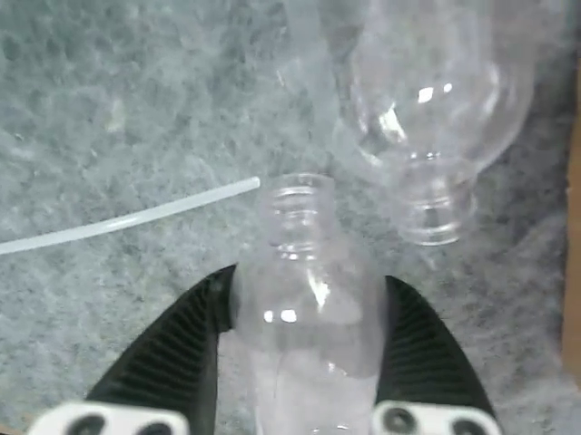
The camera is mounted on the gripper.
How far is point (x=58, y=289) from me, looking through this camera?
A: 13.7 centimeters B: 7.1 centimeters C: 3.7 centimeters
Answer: A
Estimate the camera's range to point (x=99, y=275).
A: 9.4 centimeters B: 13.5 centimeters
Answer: B
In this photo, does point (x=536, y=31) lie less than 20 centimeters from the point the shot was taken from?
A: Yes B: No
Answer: A
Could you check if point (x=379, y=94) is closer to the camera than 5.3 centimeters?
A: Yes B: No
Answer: B
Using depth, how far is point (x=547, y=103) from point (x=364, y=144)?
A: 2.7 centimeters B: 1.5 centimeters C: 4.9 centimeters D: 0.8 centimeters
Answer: C
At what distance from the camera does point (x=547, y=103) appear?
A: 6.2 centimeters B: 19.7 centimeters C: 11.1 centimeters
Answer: C
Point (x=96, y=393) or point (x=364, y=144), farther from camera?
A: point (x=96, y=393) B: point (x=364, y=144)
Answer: B
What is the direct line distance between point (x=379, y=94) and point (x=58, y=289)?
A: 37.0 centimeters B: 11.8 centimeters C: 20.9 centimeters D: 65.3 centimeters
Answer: B
